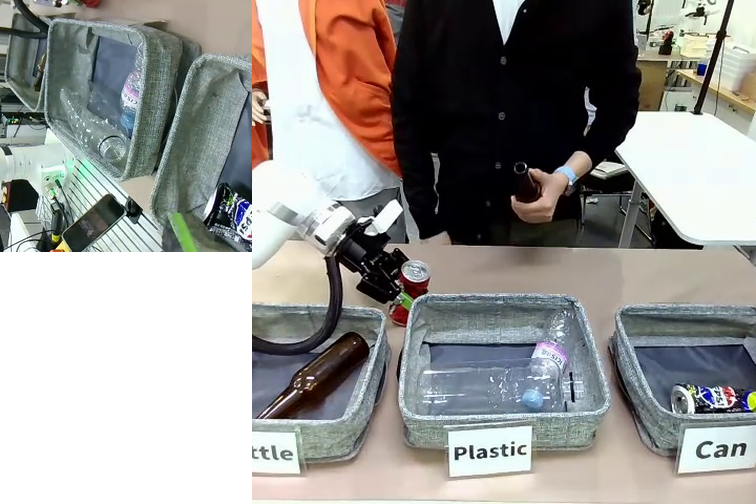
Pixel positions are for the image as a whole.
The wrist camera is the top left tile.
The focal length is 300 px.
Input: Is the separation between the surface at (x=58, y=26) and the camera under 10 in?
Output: no
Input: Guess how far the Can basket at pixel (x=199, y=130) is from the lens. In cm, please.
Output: approximately 40.0 cm
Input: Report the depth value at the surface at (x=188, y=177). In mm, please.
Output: approximately 417 mm
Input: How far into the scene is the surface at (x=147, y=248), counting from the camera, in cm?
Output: approximately 70.7 cm
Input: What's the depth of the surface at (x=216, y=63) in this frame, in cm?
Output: approximately 33.4 cm
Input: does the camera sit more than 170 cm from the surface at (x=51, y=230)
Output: no
